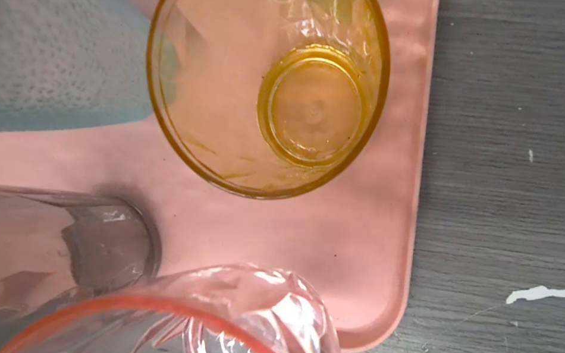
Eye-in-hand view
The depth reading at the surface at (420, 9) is 21cm.
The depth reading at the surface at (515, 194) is 20cm.
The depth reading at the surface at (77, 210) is 21cm.
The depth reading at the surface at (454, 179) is 21cm.
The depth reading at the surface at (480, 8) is 20cm.
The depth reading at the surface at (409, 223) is 21cm.
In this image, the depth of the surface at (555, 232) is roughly 19cm.
